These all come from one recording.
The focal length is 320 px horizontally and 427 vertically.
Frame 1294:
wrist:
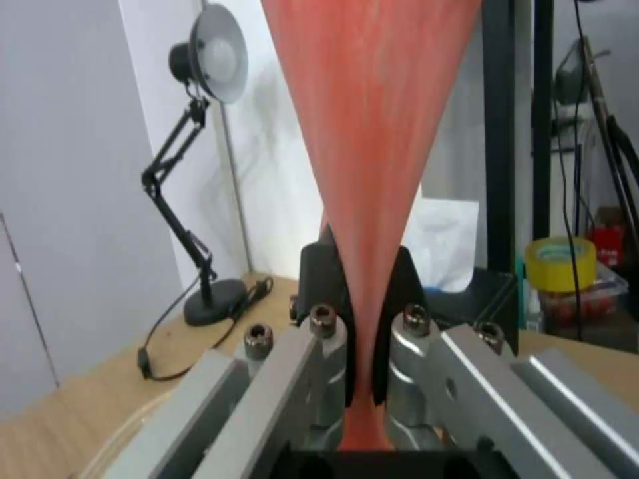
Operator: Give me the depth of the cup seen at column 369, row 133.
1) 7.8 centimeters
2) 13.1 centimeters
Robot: 1) 7.8 centimeters
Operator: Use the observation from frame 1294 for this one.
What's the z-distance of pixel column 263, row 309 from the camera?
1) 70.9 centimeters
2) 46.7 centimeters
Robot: 1) 70.9 centimeters
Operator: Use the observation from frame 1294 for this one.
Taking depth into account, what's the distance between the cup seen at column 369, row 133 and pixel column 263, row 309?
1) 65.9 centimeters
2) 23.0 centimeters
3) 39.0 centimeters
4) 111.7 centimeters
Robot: 1) 65.9 centimeters
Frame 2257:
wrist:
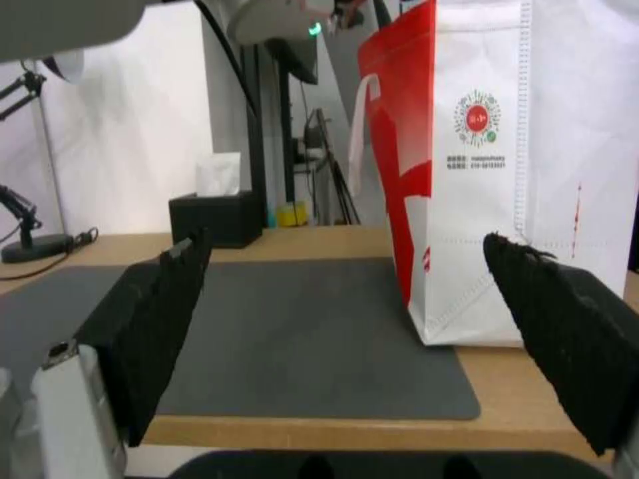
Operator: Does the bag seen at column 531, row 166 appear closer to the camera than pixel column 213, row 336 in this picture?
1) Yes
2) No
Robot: 1) Yes
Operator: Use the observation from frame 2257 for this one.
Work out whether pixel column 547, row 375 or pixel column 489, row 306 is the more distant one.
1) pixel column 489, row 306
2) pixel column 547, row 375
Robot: 1) pixel column 489, row 306
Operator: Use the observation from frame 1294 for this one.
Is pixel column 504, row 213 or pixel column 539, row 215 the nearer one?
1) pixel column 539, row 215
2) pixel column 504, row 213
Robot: 2) pixel column 504, row 213
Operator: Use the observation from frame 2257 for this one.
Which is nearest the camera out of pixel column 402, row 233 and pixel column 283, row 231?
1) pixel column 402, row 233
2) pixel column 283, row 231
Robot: 1) pixel column 402, row 233
